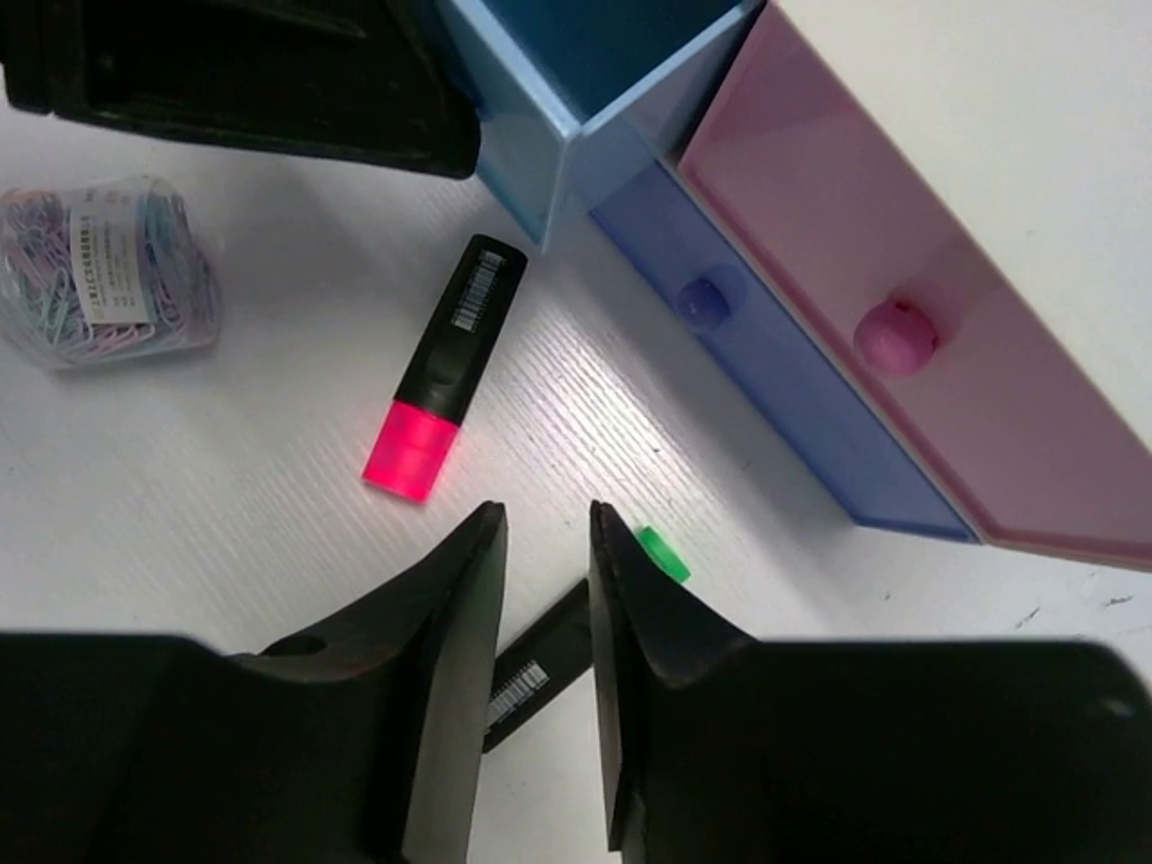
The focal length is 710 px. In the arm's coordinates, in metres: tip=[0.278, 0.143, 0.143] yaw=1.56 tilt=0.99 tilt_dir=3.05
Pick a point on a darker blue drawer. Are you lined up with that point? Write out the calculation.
Darker blue drawer: at (755, 344)
Spot straight below the gripper: (521, 515)
Error right in the image: about 0.081 m
Error up in the image: about 0.062 m
Image right, in the arm's axes = (cos(yaw), sin(yaw)) = (cos(1.56), sin(1.56)) = (0.011, 1.000)
Image up, in the arm's axes = (-sin(yaw), cos(yaw)) = (-1.000, 0.011)
Move = error right * image right + error up * image up = 0.081 * (0.011, 1.000) + 0.062 * (-1.000, 0.011) = (-0.061, 0.082) m
New position = tip + move = (0.278, 0.143) + (-0.061, 0.082) = (0.217, 0.225) m
Length of the move = sqrt((-0.061)^2 + 0.082^2) = 0.102 m
Lined up (within 0.02 m)? 0.102 >= 0.02, so no
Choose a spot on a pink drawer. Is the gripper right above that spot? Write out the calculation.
Pink drawer: at (936, 360)
Spot straight below the gripper: (521, 515)
Error right in the image: about 0.096 m
Error up in the image: about 0.039 m
Image right, in the arm's axes = (cos(yaw), sin(yaw)) = (cos(1.56), sin(1.56)) = (0.011, 1.000)
Image up, in the arm's axes = (-sin(yaw), cos(yaw)) = (-1.000, 0.011)
Move = error right * image right + error up * image up = 0.096 * (0.011, 1.000) + 0.039 * (-1.000, 0.011) = (-0.038, 0.096) m
New position = tip + move = (0.278, 0.143) + (-0.038, 0.096) = (0.240, 0.239) m
Length of the move = sqrt((-0.038)^2 + 0.096^2) = 0.103 m
Lined up (within 0.02 m)? 0.103 >= 0.02, so no
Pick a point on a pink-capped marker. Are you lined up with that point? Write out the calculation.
Pink-capped marker: at (441, 369)
Spot straight below the gripper: (521, 515)
Error right in the image: about -0.031 m
Error up in the image: about 0.054 m
Image right, in the arm's axes = (cos(yaw), sin(yaw)) = (cos(1.56), sin(1.56)) = (0.011, 1.000)
Image up, in the arm's axes = (-sin(yaw), cos(yaw)) = (-1.000, 0.011)
Move = error right * image right + error up * image up = -0.031 * (0.011, 1.000) + 0.054 * (-1.000, 0.011) = (-0.054, -0.030) m
New position = tip + move = (0.278, 0.143) + (-0.054, -0.030) = (0.224, 0.113) m
Length of the move = sqrt((-0.054)^2 + (-0.030)^2) = 0.062 m
Lined up (within 0.02 m)? 0.062 >= 0.02, so no
